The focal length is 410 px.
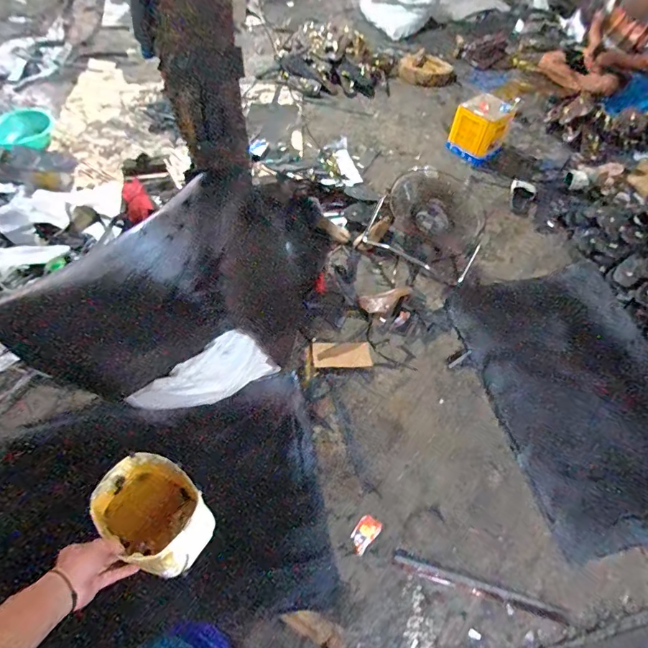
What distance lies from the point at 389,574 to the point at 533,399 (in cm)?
80.8

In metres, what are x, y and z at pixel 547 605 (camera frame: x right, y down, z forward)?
(0.642, 0.812, 1.181)

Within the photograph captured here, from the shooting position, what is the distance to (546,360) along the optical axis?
1.616m

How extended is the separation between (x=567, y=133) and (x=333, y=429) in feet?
6.961

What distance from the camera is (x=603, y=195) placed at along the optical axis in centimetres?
203.2

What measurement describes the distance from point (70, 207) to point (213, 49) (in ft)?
3.492

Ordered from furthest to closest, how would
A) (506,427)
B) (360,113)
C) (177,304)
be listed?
(360,113) → (506,427) → (177,304)

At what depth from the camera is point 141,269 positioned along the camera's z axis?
4.034 ft

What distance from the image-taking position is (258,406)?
1358 millimetres

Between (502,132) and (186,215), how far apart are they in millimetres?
1749

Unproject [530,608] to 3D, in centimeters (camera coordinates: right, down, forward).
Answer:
(59.1, 81.3, 117.5)

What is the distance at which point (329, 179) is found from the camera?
2085 millimetres

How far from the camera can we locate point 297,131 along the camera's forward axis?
7.536 ft

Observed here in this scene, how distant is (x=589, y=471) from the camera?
4.615ft

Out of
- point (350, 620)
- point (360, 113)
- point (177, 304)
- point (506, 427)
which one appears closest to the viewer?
point (350, 620)

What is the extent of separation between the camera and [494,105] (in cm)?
218.6

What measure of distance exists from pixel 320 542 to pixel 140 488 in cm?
69.7

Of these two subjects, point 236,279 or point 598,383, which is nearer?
point 236,279

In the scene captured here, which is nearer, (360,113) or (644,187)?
(644,187)

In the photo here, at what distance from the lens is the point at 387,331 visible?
1656mm

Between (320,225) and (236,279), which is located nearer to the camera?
(236,279)

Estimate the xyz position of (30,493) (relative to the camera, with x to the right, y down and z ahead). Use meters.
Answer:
(-0.925, 0.533, 1.300)

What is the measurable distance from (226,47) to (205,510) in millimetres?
1252
